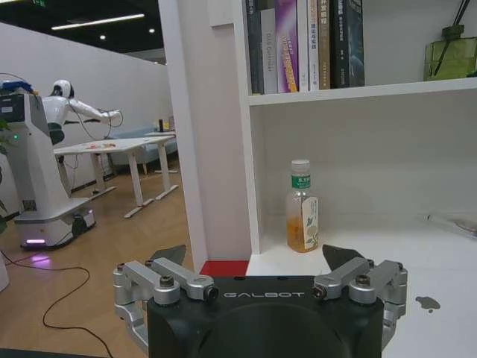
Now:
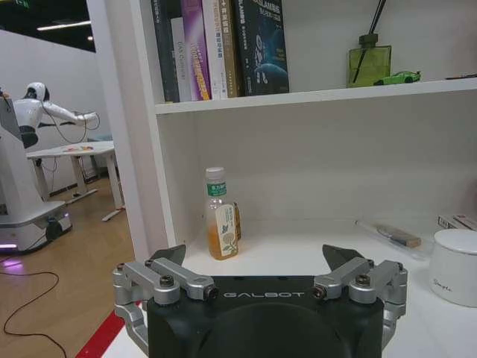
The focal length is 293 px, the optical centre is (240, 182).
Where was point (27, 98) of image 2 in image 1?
[54, 96]
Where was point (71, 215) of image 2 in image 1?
[94, 212]
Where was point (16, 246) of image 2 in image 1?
[44, 241]
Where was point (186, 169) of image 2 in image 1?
[261, 162]
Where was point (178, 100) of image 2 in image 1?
[263, 92]
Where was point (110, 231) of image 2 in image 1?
[134, 228]
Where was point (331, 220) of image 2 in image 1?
[399, 215]
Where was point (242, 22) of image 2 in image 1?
[340, 12]
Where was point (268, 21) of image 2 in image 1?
[353, 13]
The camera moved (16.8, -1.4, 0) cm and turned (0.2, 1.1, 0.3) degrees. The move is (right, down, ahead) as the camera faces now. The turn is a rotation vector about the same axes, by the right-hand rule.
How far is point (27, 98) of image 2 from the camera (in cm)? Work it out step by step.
Same point in image 1: (54, 96)
Lens distortion: small
With the camera's turn undone = (54, 96) rotated by (-0.2, -1.1, -0.3) degrees = (46, 97)
Shift in x = 46 - 27 = 19 px
Pixels from centre = 46 - 240 = -194 px
Depth = (focal length * move right - pixels from centre * move ahead) / shift = (293 * 16.8 - (-194) * 0) / 19 = (4922.4 - 0) / 19 = 4922.4 / 19 = 259.1 cm
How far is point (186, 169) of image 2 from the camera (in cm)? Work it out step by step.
Same point in image 1: (261, 162)
Lens distortion: small
With the camera's turn undone = (261, 162) rotated by (-0.2, -1.1, -0.3) degrees = (255, 163)
Shift in x = 255 - 186 = 69 px
Pixels from centre = 255 - 240 = 15 px
Depth = (focal length * move right - pixels from centre * move ahead) / shift = (293 * 16.8 - 15 * 0) / 69 = (4922.4 - 0) / 69 = 4922.4 / 69 = 71.3 cm
